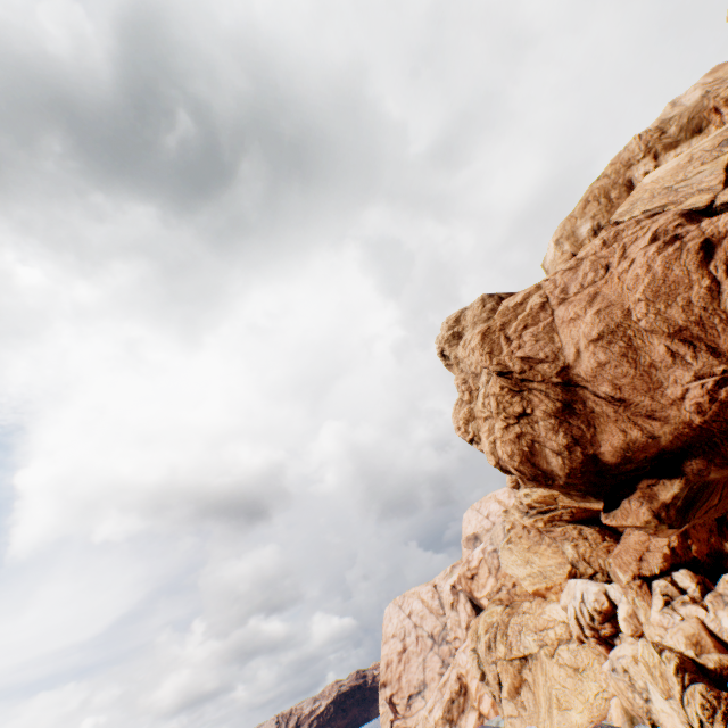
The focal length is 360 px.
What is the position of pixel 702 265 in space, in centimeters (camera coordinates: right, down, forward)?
(1469, -427, 1580)

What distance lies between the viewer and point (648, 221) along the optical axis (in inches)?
749

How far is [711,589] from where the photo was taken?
1639 inches

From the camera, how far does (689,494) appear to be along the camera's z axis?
18234 mm

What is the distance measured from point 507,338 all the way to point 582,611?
54.2 m

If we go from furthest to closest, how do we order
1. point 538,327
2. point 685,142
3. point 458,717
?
1. point 458,717
2. point 685,142
3. point 538,327

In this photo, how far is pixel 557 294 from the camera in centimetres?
2195

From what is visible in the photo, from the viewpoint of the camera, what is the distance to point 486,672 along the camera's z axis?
67500 millimetres

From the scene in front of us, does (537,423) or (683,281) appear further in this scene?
(537,423)

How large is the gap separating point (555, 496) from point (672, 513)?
43733mm

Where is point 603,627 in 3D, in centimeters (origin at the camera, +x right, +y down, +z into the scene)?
(3410, 3751, 5184)

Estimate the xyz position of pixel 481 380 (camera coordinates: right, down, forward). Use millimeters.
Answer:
(8915, 1249, 27562)

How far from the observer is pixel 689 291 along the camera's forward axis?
52.3ft

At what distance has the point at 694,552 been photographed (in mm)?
44844

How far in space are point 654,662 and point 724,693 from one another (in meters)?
4.88

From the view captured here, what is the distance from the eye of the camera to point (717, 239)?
1580 cm

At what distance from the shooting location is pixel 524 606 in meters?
68.0

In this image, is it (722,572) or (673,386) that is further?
(722,572)

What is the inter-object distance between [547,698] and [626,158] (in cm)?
7109

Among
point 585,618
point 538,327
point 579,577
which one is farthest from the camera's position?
point 579,577

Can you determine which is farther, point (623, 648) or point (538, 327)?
point (623, 648)

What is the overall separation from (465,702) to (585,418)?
86.6m

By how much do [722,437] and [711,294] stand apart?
264 inches
